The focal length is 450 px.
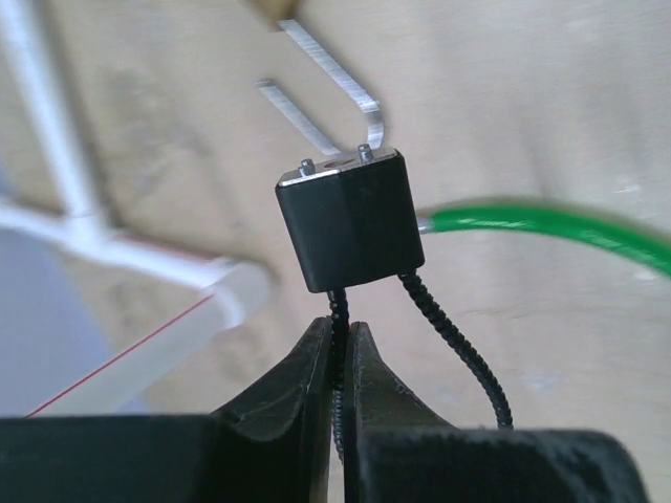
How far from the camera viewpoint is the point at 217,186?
337 millimetres

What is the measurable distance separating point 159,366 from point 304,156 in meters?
0.151

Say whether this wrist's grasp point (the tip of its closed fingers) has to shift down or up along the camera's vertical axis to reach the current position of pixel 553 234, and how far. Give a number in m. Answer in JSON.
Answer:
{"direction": "up", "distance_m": 0.034}

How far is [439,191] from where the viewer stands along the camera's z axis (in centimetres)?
24.2

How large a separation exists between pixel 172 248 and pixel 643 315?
33.8cm

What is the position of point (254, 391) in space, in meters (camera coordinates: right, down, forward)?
(-0.015, 0.027, 0.086)

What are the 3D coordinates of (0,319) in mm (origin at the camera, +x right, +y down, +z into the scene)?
(-378, 77, 531)

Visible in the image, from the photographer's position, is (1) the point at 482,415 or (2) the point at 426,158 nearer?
(2) the point at 426,158

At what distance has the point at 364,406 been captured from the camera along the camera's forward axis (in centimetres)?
7.7

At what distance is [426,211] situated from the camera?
0.825 feet

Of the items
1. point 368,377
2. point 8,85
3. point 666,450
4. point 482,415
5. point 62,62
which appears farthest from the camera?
point 8,85

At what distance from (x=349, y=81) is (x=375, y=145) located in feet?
0.119

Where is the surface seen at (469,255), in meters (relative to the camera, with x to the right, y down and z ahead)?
(0.075, 0.002, 0.249)

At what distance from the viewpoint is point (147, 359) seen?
261 millimetres

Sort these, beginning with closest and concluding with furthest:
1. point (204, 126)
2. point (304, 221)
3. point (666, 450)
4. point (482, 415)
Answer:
1. point (304, 221)
2. point (666, 450)
3. point (482, 415)
4. point (204, 126)

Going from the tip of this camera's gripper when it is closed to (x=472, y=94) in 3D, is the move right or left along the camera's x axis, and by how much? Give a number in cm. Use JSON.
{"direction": "right", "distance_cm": 6.3}

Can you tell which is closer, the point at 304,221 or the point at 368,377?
the point at 368,377

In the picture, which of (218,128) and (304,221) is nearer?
(304,221)

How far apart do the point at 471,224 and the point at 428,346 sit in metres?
0.099

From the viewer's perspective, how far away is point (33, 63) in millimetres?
352

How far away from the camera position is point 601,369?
9.23 inches

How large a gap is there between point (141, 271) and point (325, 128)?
0.282 metres

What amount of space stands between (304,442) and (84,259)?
0.521 metres

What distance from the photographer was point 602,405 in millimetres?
244

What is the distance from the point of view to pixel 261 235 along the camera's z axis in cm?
33.5

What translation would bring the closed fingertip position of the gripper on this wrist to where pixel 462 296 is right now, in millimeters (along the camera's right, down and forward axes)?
(73, 1, 114)

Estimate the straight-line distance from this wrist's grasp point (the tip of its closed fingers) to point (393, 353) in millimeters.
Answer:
178
